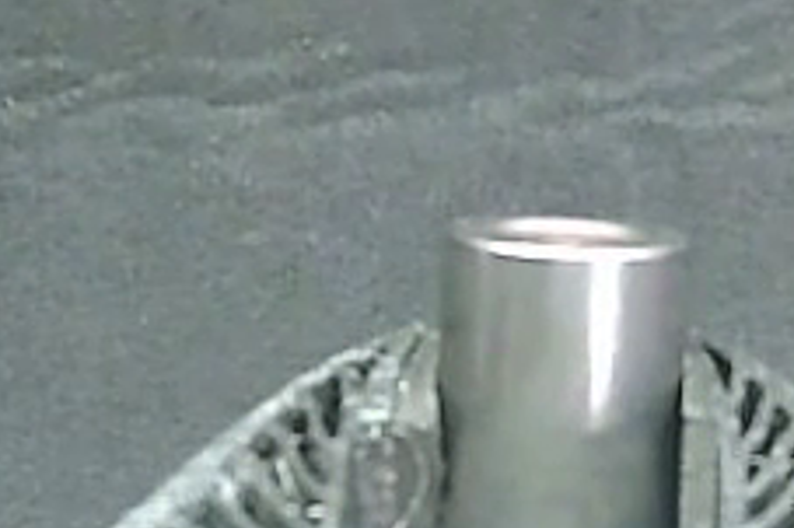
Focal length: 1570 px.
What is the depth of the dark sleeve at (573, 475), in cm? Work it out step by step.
Real size ≈ 1.9 cm
Opposite edges: (447, 470), (681, 480)
Size in pixels = √((681 − 447)² + (480 − 470)²) = 234 px
Depth = focal length × real size ÷ size in pixels = 1570 × 1.9 ÷ 234 = 12.7 cm
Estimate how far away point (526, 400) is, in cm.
12.5
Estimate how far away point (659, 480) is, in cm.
12.8
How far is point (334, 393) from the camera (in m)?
0.12
